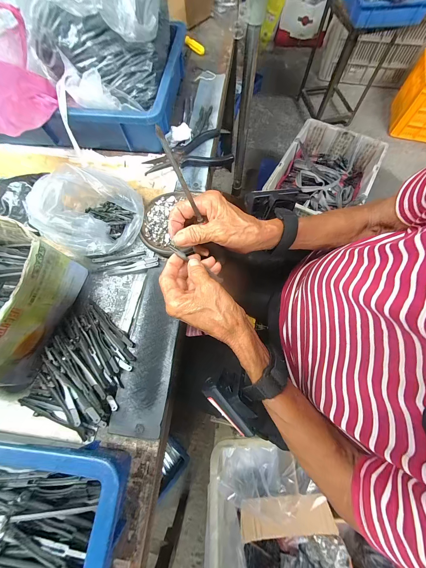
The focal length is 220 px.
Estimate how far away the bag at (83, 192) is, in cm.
30.4
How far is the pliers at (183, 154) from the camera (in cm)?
39.2
